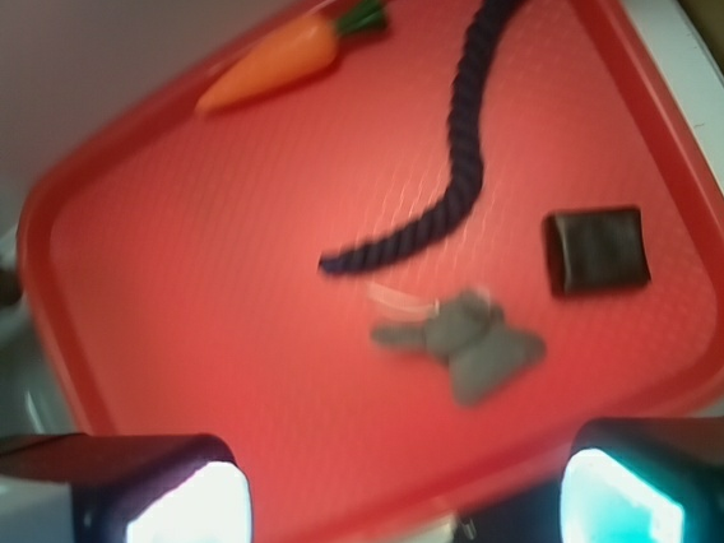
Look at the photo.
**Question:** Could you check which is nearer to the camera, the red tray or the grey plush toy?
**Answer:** grey plush toy

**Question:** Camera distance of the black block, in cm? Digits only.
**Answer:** 22

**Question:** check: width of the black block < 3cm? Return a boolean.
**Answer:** false

